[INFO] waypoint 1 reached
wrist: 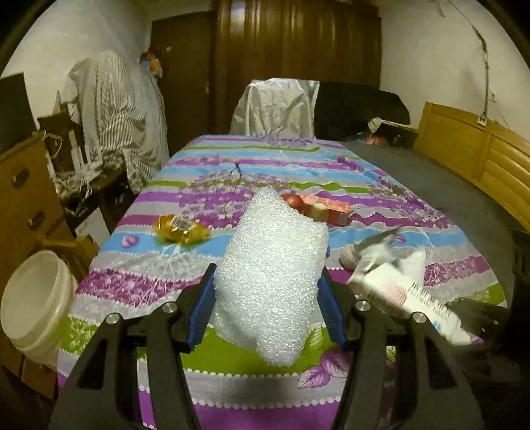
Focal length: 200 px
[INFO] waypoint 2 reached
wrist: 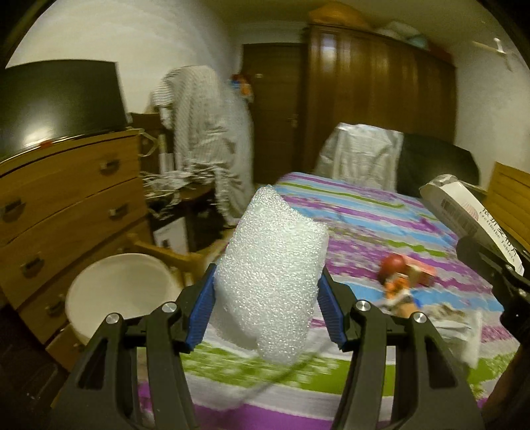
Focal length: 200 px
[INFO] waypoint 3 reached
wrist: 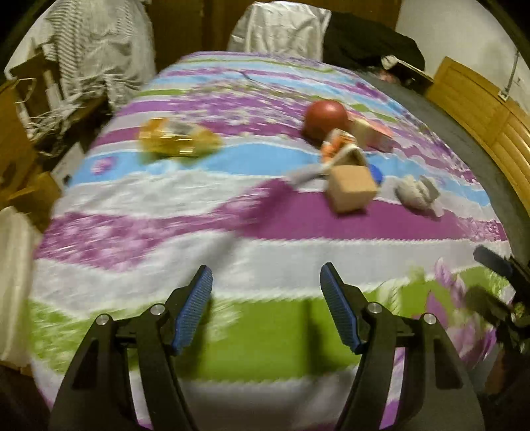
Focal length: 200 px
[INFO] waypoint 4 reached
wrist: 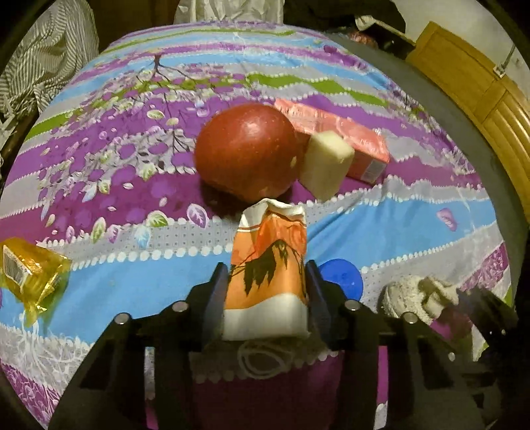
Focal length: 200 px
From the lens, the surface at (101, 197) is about thirteen centimetres away.
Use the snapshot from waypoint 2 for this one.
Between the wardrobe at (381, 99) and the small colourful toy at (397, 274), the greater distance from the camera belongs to the wardrobe.
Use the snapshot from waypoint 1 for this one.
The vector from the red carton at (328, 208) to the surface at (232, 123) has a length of one hundred sixty-nine centimetres.
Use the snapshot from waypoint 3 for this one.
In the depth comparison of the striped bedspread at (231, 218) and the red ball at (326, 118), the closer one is the striped bedspread.
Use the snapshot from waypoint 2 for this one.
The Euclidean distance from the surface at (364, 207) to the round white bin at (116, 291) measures ninety-nine centimetres.
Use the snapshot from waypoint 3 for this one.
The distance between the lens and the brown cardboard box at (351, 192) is eighteen centimetres.
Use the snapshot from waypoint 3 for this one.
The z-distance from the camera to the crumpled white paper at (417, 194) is twenty-one centimetres.
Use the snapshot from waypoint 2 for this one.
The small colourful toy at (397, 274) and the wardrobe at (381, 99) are two hundred ten centimetres apart.
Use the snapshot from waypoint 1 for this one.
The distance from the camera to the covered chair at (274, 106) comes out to one hundred forty-three centimetres.
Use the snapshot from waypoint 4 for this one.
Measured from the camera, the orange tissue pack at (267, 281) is nine centimetres away.
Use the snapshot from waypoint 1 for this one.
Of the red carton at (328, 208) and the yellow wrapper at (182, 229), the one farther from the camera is the red carton.
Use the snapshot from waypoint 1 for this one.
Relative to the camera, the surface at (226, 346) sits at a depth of twenty centimetres.
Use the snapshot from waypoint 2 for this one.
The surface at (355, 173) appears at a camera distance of one hundred fifty-three centimetres.
